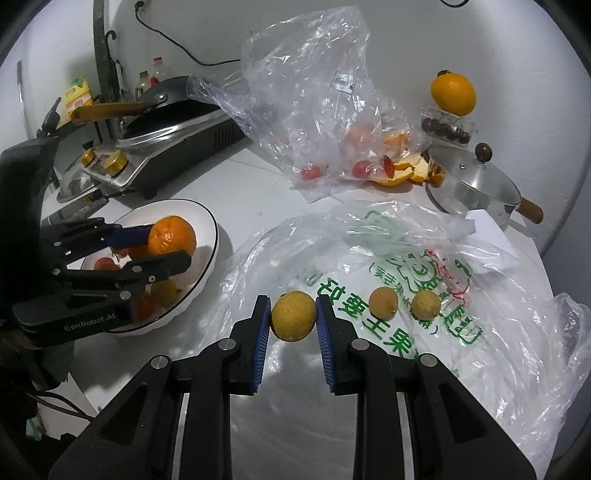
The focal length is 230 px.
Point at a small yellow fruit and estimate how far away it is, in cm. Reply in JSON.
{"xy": [294, 316], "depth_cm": 10.5}
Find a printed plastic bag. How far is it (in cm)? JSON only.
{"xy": [351, 280], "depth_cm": 20.1}
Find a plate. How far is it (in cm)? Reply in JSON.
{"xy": [207, 259], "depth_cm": 18.8}
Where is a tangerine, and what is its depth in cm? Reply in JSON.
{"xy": [172, 236], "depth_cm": 16.2}
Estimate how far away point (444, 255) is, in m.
0.165
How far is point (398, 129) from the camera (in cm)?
33.4
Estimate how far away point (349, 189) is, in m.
0.308
